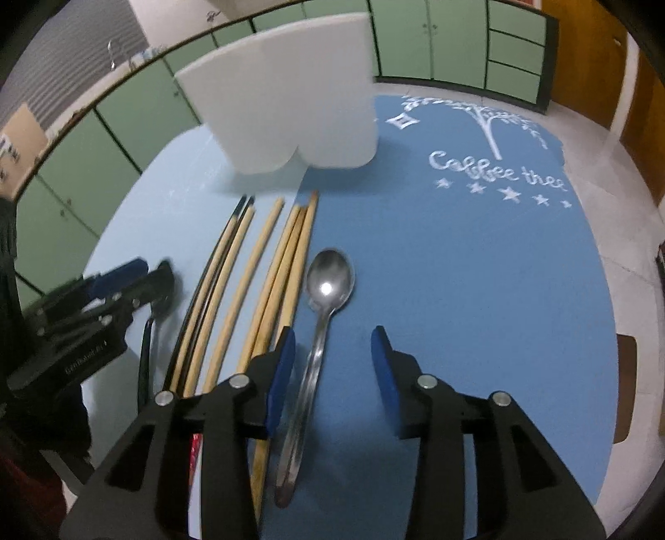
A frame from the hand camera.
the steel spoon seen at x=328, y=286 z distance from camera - 13.9 cm.
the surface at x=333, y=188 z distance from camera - 19.2 cm.
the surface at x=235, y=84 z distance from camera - 13.9 cm.
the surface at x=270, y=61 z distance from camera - 12.2 cm.
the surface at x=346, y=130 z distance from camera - 17.0 cm.
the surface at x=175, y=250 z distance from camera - 20.0 cm.
